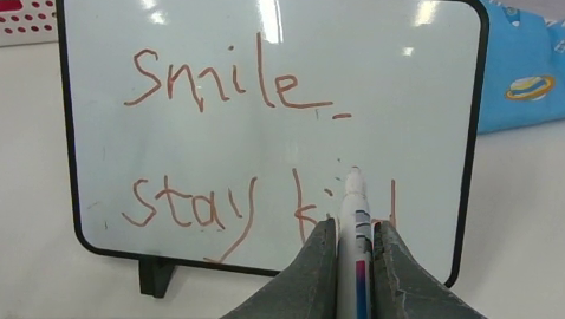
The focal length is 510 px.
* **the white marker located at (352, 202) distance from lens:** 6.2 inches.
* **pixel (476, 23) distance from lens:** 12.1 inches.
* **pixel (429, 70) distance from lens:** 12.7 inches.
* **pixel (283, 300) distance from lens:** 3.5 inches.
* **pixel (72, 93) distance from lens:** 15.6 inches.
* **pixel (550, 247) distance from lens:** 15.8 inches.
